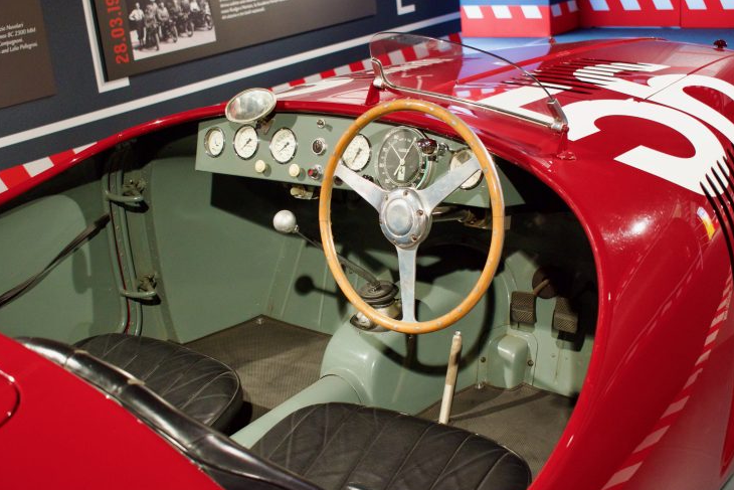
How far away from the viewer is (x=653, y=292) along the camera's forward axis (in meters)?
1.77

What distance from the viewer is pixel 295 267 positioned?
347 cm

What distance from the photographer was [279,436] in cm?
220

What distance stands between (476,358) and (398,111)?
1.14 metres

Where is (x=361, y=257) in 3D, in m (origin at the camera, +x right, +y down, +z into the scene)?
(-0.02, 0.05, 3.26)

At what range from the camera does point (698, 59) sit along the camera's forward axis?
9.51ft

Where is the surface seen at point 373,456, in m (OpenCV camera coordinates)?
(0.02, 0.52, 2.09)

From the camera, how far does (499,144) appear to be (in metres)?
2.09

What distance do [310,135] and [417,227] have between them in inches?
27.7

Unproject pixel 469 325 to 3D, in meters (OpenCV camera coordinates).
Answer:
(0.35, 0.27, 2.88)

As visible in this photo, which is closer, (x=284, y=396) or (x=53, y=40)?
(x=284, y=396)

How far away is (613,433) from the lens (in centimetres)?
170

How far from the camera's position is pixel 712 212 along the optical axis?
2.00m

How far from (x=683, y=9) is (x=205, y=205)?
6821 mm

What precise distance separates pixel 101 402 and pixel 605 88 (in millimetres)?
1848

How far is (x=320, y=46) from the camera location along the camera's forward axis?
20.9 ft

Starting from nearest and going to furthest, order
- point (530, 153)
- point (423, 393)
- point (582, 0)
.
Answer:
point (530, 153), point (423, 393), point (582, 0)

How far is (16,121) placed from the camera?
470cm

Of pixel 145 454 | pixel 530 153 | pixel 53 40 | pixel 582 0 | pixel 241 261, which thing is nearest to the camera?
pixel 145 454

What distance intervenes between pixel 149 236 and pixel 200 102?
107 inches

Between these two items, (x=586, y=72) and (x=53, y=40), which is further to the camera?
(x=53, y=40)

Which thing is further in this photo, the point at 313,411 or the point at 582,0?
the point at 582,0

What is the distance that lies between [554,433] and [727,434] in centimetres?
63
